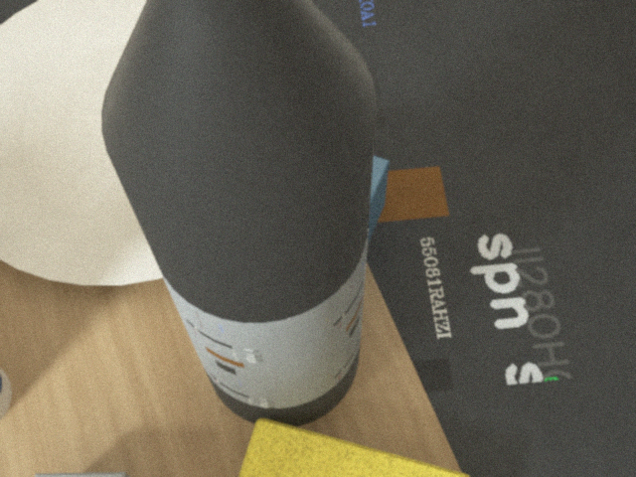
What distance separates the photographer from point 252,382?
37.4 cm

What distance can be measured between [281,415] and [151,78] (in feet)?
0.800

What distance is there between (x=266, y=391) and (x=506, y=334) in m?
0.158

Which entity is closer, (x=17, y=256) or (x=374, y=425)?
(x=374, y=425)

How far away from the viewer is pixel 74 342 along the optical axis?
1.544 feet

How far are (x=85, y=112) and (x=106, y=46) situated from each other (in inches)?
2.26

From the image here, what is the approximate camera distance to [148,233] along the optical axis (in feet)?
0.898

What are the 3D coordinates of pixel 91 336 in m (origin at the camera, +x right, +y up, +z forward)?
(-0.132, -0.057, 0.472)

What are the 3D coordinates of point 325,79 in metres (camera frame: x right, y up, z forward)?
(0.002, 0.045, 0.230)

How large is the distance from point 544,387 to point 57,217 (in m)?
0.307

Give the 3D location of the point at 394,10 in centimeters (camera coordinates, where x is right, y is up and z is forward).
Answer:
(5.5, 16.4, 58.4)

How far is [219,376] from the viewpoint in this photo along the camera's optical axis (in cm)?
39.0

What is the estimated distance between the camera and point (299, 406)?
413mm

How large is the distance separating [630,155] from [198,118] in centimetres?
38.3

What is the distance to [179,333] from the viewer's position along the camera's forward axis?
1.548ft

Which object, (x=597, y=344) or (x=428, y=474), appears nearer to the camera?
(x=428, y=474)

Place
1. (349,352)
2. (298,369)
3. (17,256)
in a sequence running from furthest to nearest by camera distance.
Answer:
(17,256)
(349,352)
(298,369)

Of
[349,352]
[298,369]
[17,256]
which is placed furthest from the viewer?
[17,256]

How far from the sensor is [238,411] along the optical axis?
437mm

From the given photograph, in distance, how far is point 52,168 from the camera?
522 mm

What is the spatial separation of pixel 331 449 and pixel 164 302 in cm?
14.1

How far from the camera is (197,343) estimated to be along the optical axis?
366 millimetres

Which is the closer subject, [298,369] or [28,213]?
[298,369]
